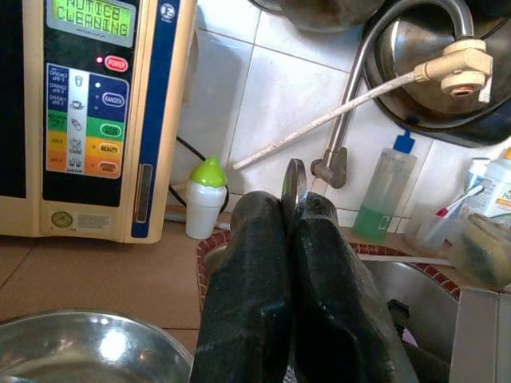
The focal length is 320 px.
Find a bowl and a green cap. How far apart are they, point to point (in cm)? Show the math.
Bowl: at (59, 346), depth: about 22.6 cm
Green cap: at (208, 175), depth: about 42.0 cm
Gap in the image plane: about 15.3 cm
Depth gap = 42.0 - 22.6 = 19.4 cm
Straight-line distance = sqrt(gap in the image plane^2 + depth gap^2) = sqrt(15.3^2 + 19.4^2) = 24.7 cm
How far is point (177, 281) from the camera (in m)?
0.355
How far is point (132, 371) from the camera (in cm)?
23.2
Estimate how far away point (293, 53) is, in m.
0.491
